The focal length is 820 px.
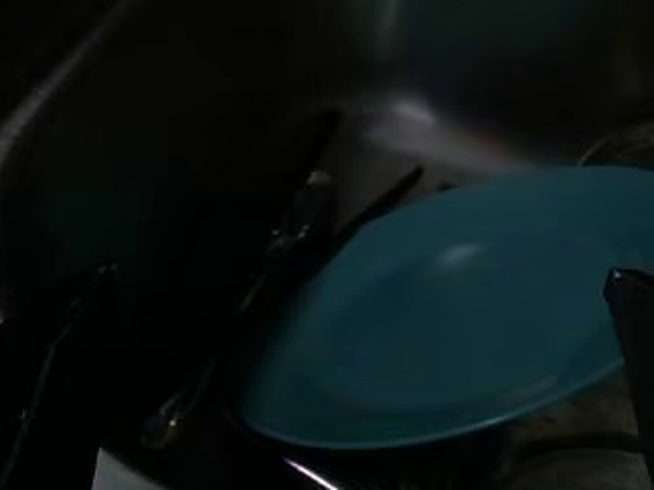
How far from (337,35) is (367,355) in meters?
0.178

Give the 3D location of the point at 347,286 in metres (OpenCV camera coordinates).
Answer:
(0.009, 0.020, 0.427)

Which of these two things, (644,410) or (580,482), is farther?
(580,482)

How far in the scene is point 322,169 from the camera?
0.483 meters

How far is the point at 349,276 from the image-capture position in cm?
43.1

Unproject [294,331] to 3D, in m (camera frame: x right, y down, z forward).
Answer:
(-0.017, 0.041, 0.407)

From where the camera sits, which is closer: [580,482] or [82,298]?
[82,298]

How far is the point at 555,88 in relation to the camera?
0.476 m

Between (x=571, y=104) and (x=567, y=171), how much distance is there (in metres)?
0.090

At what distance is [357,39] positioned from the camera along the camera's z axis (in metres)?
0.458

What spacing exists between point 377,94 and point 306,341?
0.558ft

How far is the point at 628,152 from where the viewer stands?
461 mm

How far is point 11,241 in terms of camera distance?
0.656 feet

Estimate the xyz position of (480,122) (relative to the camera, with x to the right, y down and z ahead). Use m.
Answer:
(0.093, -0.076, 0.499)

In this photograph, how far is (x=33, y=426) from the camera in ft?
0.244

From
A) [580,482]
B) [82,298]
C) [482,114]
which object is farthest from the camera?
[482,114]

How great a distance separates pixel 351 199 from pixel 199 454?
17.9cm

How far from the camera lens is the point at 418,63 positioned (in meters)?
0.477

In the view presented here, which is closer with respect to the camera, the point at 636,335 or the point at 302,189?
the point at 636,335

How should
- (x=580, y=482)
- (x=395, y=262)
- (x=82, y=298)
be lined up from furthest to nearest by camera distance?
(x=395, y=262)
(x=580, y=482)
(x=82, y=298)

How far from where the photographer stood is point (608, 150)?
46.0cm

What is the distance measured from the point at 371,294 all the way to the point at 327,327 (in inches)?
1.15

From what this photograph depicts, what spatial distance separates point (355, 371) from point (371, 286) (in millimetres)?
55
